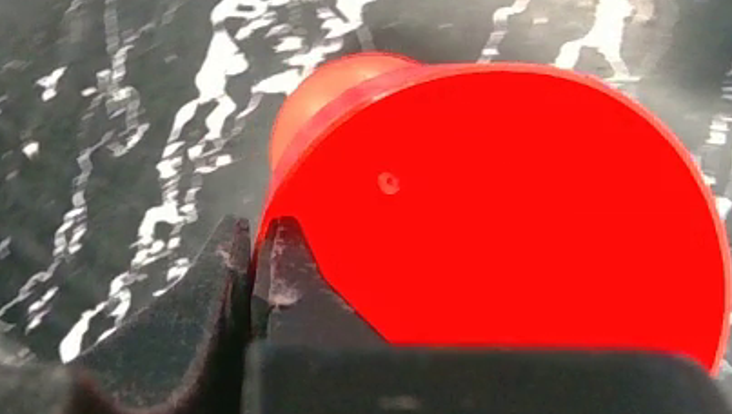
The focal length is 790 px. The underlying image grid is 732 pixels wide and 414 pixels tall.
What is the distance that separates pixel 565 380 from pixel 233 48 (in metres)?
0.32

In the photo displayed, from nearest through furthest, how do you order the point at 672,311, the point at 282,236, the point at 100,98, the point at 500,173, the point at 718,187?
the point at 282,236 < the point at 672,311 < the point at 500,173 < the point at 718,187 < the point at 100,98

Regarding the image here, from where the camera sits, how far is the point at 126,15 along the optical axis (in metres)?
0.34

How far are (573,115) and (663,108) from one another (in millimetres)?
179

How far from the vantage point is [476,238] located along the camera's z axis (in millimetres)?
188

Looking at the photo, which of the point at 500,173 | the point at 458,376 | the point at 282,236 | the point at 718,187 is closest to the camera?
the point at 458,376

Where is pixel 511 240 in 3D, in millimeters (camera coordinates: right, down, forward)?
(33, 7, 184)

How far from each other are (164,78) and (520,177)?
21.3 centimetres

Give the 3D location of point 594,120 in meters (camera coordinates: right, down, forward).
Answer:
(0.042, -0.016, 0.149)

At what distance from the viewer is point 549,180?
17.3 cm

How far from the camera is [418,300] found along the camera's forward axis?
192 mm

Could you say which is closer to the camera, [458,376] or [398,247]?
[458,376]

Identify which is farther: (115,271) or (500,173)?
(115,271)

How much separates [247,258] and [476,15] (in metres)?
0.22

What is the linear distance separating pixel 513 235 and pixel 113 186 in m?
0.23

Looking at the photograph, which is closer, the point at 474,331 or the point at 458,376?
the point at 458,376

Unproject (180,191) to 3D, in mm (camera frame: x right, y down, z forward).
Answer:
(-85, -7, 355)

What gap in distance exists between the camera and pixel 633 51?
1.011ft

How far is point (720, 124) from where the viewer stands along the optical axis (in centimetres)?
30.9

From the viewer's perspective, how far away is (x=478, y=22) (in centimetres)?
31.5

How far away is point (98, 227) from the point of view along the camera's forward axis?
367 millimetres

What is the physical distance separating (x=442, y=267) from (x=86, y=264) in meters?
0.24

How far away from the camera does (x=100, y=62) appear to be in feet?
1.14
